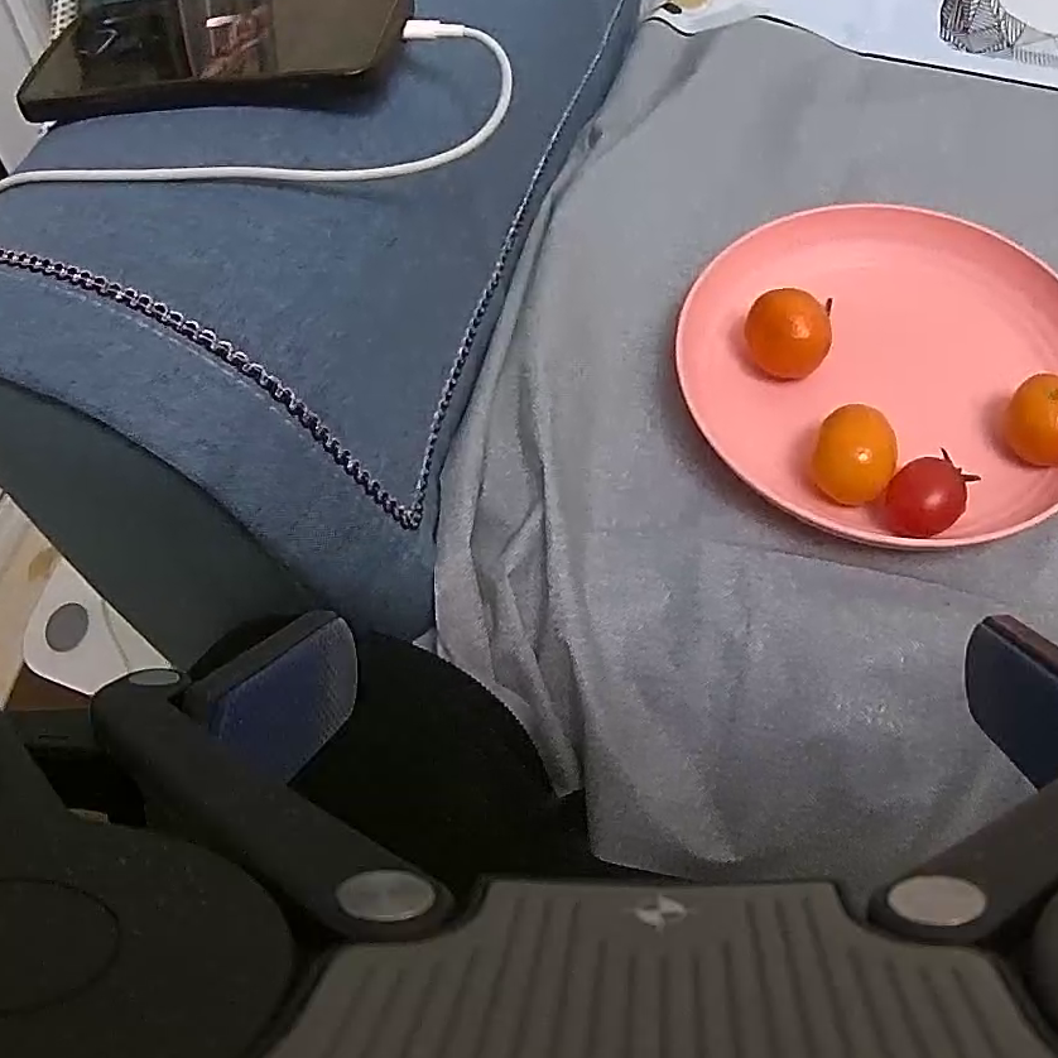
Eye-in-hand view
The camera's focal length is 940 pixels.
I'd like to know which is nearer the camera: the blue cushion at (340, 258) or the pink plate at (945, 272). the blue cushion
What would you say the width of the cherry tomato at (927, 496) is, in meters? roughly 0.031 m
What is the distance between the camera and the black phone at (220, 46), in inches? roughly 12.6 in
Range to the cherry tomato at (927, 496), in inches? roughly 14.0 in
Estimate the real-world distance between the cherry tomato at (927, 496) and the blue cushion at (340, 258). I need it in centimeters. roughly 23.4 cm
